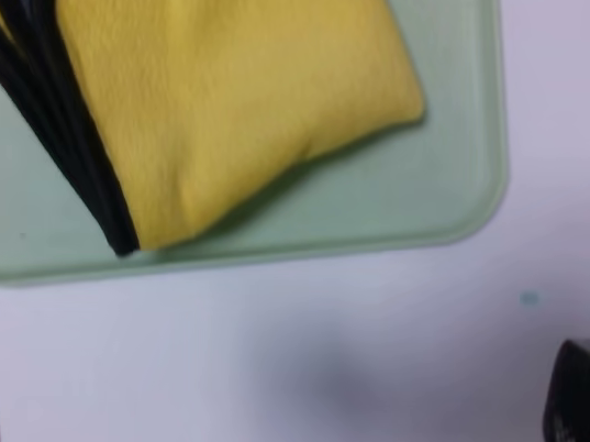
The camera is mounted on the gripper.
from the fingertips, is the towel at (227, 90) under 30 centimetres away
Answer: yes
